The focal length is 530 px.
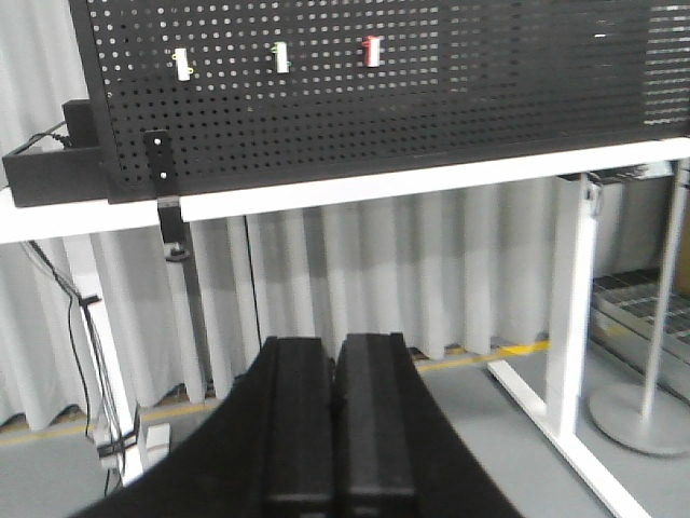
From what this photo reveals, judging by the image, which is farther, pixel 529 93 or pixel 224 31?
pixel 529 93

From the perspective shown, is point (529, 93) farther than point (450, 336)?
No

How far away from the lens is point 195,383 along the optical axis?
5.209 feet

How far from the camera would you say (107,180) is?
2.339ft

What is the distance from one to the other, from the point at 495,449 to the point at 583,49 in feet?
3.42

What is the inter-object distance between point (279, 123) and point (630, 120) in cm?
57.1

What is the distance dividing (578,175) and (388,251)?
2.061 feet

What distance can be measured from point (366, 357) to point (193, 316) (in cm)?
150.1

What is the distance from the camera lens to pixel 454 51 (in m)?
0.76

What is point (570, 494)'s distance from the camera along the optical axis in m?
1.26

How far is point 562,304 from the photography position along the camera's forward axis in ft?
4.23

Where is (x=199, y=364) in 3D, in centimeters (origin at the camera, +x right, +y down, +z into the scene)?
(-39.5, 38.3, 158.3)

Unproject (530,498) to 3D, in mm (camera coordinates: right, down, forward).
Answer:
(469, 621, 1263)

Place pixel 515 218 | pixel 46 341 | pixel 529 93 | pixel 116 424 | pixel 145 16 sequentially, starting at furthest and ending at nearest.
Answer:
pixel 515 218 → pixel 46 341 → pixel 116 424 → pixel 529 93 → pixel 145 16

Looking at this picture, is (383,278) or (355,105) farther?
(383,278)

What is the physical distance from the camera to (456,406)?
1.58m

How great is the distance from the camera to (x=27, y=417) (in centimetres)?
153.2

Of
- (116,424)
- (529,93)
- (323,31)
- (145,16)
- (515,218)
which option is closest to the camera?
(145,16)

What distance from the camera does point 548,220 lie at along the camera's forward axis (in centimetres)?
170.6

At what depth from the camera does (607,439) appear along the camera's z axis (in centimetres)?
142.0

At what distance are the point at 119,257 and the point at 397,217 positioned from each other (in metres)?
0.80

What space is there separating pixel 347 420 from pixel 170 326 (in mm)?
1582

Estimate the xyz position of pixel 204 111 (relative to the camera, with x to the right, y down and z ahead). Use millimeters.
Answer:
(-171, -166, 711)
